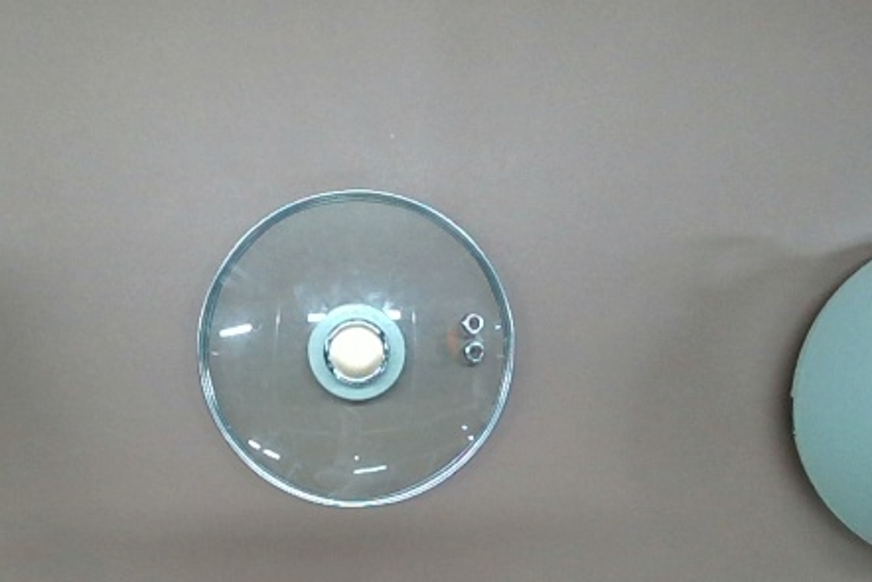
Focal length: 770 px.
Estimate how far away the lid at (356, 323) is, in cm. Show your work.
Actual span: about 24.1 cm
Edges: (356, 190), (356, 506)
Apparent span = 506 - 190 = 316 px
Depth = focal length * actual span / apparent span = 770 * 24.1 / 316 = 58.7 cm
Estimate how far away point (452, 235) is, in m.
0.576
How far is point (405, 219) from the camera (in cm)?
57.6
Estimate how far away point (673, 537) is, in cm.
58.8
